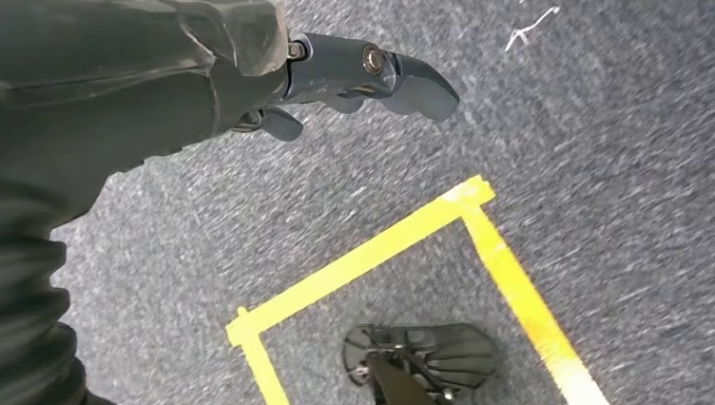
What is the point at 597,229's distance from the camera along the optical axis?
507mm

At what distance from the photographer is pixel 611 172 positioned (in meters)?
0.498

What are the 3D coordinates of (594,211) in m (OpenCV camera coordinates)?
(0.293, 0.011, 0.507)

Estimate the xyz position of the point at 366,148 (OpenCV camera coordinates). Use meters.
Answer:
(0.013, -0.079, 0.608)

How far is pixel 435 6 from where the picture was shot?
1.842ft

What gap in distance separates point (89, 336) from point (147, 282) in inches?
8.40

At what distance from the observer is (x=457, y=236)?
568 mm

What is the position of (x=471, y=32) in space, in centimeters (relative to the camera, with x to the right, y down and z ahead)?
(15.2, -22.7, 54.8)

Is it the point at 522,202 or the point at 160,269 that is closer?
the point at 522,202

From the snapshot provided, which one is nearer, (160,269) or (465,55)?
(465,55)

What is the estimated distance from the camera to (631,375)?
50.1cm

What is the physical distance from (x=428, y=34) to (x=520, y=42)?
0.400 ft

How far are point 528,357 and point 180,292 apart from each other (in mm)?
593

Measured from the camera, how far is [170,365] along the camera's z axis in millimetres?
769

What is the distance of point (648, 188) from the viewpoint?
1.592 feet

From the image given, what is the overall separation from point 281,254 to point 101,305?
452 millimetres

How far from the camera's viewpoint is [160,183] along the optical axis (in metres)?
0.754

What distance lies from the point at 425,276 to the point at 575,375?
226mm

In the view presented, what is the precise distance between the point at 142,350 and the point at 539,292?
2.396 ft

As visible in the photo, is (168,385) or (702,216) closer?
(702,216)

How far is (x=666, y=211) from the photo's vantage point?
0.480 metres
